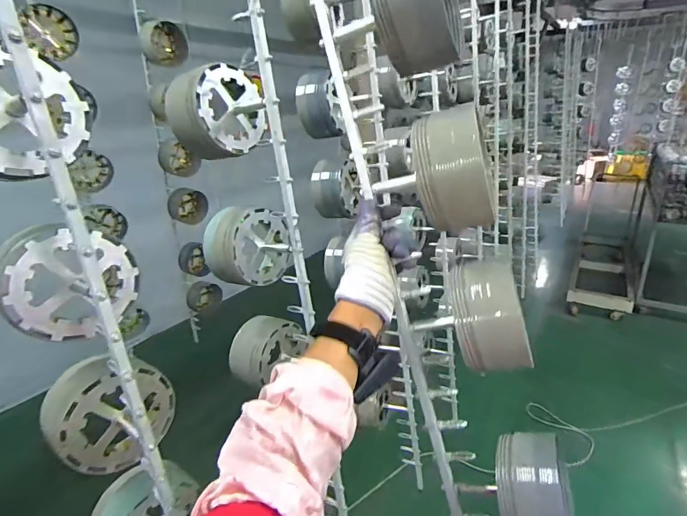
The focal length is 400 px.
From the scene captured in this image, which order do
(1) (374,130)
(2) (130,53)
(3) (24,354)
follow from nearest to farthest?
(1) (374,130), (3) (24,354), (2) (130,53)

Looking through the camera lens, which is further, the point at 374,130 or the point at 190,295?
the point at 190,295

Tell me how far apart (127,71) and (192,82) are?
4.997 ft

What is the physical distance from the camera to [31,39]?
1120 mm

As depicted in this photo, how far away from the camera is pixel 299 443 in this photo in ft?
1.256

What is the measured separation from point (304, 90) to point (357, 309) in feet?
1.857

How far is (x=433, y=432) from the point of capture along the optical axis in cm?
53.4

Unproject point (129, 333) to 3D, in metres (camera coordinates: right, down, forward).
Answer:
(-0.822, 0.292, 1.631)

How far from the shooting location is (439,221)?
0.425 m

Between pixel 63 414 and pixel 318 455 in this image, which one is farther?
pixel 63 414

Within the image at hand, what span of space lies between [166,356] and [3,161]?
1689 mm

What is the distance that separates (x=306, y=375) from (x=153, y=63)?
1.438m

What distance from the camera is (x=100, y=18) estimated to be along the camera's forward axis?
1541 mm

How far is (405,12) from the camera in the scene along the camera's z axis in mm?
392

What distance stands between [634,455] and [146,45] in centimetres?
258.5

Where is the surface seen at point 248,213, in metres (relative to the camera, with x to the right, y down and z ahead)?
(-0.151, -0.072, 0.668)

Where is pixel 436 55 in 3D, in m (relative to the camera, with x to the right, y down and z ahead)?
(0.100, -0.214, 0.417)

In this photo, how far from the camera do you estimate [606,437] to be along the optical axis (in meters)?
1.834

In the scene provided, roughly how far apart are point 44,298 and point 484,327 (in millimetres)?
482

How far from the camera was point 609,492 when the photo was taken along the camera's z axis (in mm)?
1713

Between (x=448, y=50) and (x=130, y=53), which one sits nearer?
(x=448, y=50)

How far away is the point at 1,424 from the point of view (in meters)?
1.347

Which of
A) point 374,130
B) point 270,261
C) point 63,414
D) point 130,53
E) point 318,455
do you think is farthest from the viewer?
point 130,53
